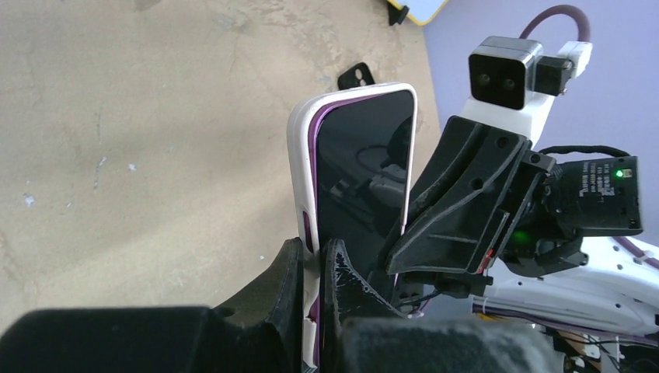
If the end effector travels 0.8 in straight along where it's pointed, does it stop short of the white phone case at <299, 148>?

No

